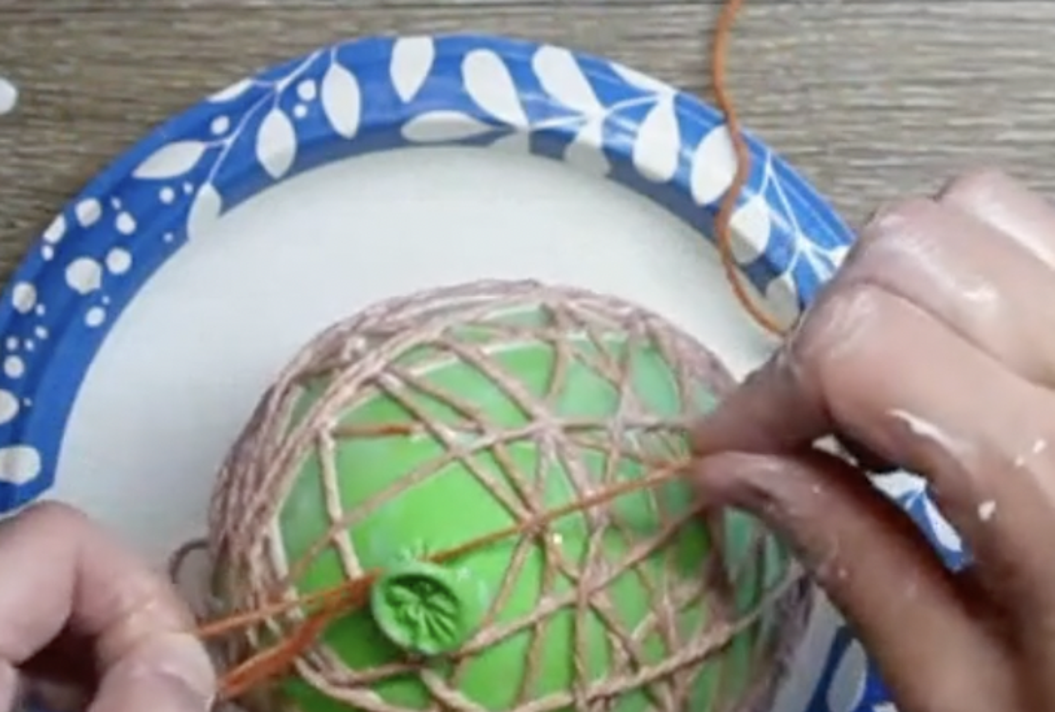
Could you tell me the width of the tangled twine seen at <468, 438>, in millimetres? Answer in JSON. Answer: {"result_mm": 122}
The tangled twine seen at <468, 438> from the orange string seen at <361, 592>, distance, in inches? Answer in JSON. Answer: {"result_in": 1.5}
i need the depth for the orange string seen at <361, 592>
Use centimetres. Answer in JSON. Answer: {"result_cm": 68.4}
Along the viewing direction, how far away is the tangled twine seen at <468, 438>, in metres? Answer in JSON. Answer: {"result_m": 0.687}
